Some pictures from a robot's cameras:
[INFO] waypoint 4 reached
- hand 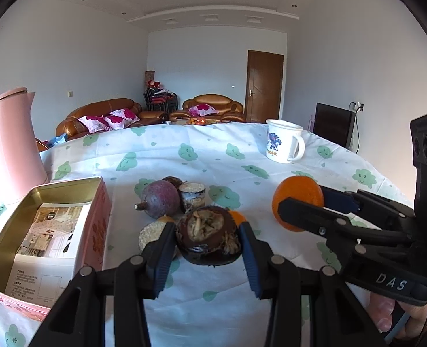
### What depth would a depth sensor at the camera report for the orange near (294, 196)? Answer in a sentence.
In camera coordinates, the orange near (294, 196) has a depth of 12.6 centimetres.

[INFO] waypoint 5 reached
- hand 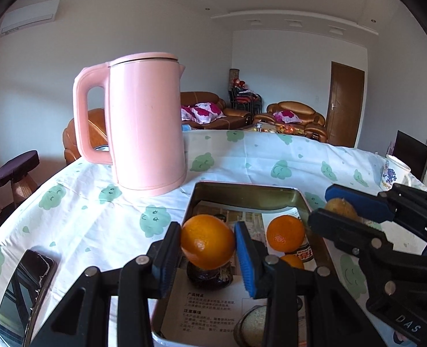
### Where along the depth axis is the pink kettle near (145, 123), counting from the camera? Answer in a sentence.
The distance from the camera to the pink kettle near (145, 123) comes out to 23.7 centimetres.

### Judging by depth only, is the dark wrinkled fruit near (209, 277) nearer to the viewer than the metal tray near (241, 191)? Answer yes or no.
yes

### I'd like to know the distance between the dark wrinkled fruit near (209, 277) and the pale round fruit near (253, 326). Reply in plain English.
Straight-line distance, the dark wrinkled fruit near (209, 277) to the pale round fruit near (253, 326): 6.0 centimetres.

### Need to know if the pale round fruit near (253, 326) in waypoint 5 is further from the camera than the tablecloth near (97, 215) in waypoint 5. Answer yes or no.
no

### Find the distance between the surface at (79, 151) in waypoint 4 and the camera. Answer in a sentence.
From the lens, the surface at (79, 151) in waypoint 4 is about 33.8 centimetres away.

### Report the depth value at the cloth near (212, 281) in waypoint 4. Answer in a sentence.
In camera coordinates, the cloth near (212, 281) in waypoint 4 has a depth of 14.2 centimetres.

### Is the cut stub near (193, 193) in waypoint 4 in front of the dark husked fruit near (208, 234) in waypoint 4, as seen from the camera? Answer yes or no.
no

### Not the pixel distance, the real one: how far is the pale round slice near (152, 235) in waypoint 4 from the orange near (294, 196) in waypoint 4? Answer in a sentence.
The distance from the pale round slice near (152, 235) in waypoint 4 to the orange near (294, 196) in waypoint 4 is 12.6 centimetres.

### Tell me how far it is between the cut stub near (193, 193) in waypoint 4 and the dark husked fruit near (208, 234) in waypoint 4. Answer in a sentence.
Going straight from the cut stub near (193, 193) in waypoint 4 to the dark husked fruit near (208, 234) in waypoint 4 covers 12.0 centimetres.

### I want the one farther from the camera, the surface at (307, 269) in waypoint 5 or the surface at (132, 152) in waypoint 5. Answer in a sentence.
Ranking the surface at (307, 269) in waypoint 5 and the surface at (132, 152) in waypoint 5 by depth, the farther comes out as the surface at (132, 152) in waypoint 5.

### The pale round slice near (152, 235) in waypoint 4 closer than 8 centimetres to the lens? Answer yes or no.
no

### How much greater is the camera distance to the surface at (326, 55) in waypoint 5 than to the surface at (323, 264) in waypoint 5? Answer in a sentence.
Relative to the surface at (323, 264) in waypoint 5, the surface at (326, 55) in waypoint 5 is further back by 266.5 centimetres.

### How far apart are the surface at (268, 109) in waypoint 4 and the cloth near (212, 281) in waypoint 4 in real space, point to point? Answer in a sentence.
The distance separating the surface at (268, 109) in waypoint 4 and the cloth near (212, 281) in waypoint 4 is roughly 449.7 centimetres.

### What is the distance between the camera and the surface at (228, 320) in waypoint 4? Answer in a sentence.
The estimated depth of the surface at (228, 320) in waypoint 4 from the camera is 10.6 centimetres.

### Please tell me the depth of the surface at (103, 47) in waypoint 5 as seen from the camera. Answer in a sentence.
Looking through the camera, the surface at (103, 47) in waypoint 5 is about 154.3 centimetres away.

